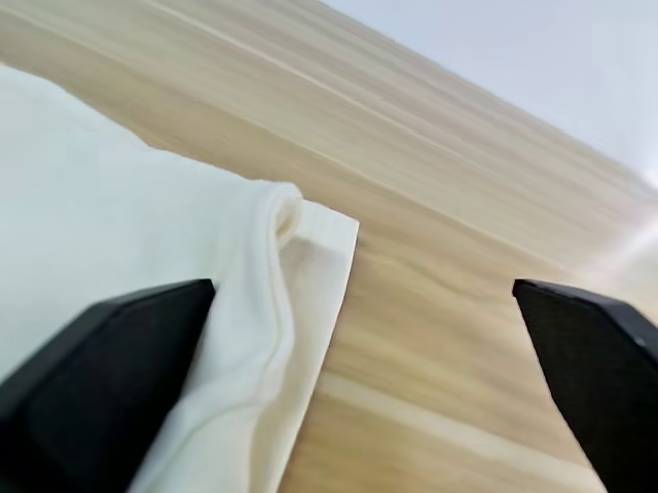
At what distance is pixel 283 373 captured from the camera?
0.095m

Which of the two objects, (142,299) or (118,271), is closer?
(142,299)

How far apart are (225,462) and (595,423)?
8.2 centimetres

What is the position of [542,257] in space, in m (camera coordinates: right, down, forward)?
(0.144, -0.005, 0.220)

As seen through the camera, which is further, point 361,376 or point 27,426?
point 361,376

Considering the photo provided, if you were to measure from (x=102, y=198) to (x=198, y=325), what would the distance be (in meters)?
0.067

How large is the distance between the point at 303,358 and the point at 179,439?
0.038 m

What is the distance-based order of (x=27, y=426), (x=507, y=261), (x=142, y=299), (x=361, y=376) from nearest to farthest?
1. (x=27, y=426)
2. (x=142, y=299)
3. (x=361, y=376)
4. (x=507, y=261)

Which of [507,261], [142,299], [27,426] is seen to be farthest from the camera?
[507,261]

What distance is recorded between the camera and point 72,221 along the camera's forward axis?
11.3 centimetres

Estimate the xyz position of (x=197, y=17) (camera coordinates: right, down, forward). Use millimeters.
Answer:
(-122, -216, 271)

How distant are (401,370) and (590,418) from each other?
0.060 metres

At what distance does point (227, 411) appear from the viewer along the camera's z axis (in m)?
0.085

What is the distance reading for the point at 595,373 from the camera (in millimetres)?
62

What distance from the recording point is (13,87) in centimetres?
12.7

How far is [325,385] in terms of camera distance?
0.099m

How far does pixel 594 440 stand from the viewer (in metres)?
0.061

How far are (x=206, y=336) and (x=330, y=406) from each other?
0.044 m

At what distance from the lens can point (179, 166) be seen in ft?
0.435

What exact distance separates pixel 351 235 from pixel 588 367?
0.103 meters

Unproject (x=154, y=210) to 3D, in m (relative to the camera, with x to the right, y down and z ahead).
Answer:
(-0.070, -0.021, 0.119)

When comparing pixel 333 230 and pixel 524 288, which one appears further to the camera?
pixel 333 230

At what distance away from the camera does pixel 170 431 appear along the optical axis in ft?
0.266
